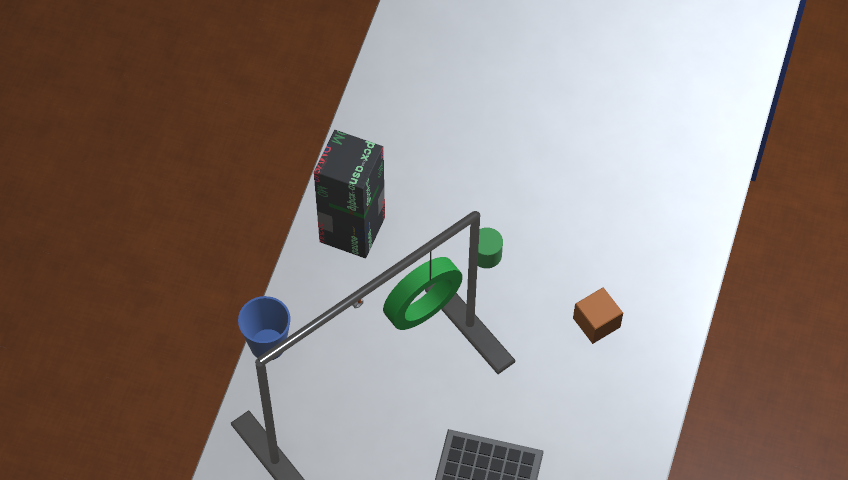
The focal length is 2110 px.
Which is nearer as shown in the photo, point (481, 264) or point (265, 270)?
point (481, 264)

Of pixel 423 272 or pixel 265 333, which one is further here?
pixel 265 333

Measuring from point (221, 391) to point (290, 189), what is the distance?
16.68 inches

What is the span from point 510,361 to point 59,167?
4.507 feet

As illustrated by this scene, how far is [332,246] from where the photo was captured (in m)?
2.935

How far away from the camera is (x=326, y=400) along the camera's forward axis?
282.6 cm

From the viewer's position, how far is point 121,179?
12.826 ft

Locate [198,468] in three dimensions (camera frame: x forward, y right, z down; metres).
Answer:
(2.778, -0.297, 0.301)

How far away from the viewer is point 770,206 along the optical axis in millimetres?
3887

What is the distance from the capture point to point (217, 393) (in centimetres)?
370.3

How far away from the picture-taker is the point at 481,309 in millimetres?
2891

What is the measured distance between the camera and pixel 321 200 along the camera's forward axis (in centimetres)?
282.9

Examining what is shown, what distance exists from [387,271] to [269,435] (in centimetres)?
29.0

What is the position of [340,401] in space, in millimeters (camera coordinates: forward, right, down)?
(2825, -112, 216)

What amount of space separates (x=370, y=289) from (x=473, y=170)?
1.622 ft

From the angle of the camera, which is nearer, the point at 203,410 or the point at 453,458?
the point at 453,458

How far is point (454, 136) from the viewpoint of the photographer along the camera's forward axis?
3023mm

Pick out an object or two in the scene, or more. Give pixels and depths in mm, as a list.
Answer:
- block [597, 315]: 2835 mm
